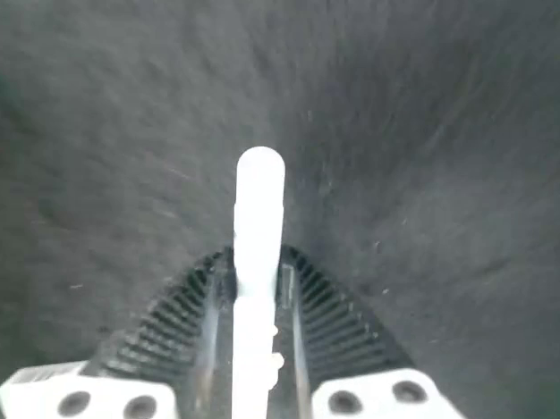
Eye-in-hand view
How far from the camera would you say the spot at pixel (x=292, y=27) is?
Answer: I'd say 5.6 inches.
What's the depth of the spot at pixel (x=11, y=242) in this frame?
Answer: I'd say 7.2 inches.
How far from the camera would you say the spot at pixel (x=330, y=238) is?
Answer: 6.7 inches from the camera.
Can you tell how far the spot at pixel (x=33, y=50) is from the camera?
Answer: About 5.9 inches.
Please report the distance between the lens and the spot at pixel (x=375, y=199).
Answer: Somewhere near 6.4 inches.
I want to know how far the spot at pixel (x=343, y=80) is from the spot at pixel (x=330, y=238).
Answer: Somewhere around 2.5 inches.
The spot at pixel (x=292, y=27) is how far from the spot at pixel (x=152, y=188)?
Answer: About 3.3 inches.
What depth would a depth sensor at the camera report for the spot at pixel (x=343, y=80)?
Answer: Depth: 5.8 inches.
